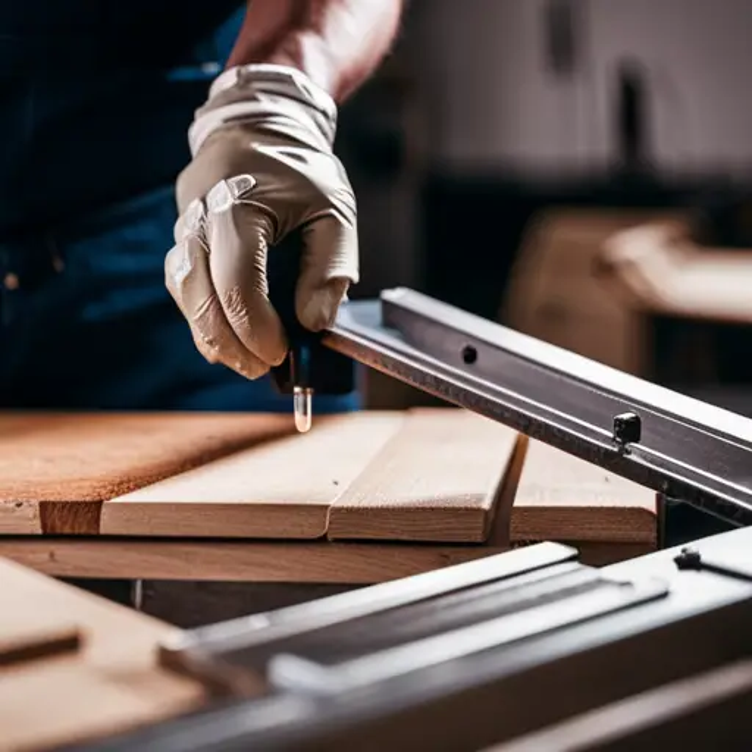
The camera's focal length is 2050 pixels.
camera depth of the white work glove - 121 centimetres
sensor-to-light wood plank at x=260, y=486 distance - 110 centimetres
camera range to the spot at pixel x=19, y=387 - 153 centimetres
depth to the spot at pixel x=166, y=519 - 106 centimetres
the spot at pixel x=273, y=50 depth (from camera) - 133 centimetres
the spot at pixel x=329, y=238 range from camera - 122 centimetres
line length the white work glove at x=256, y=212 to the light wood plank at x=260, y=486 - 19 centimetres
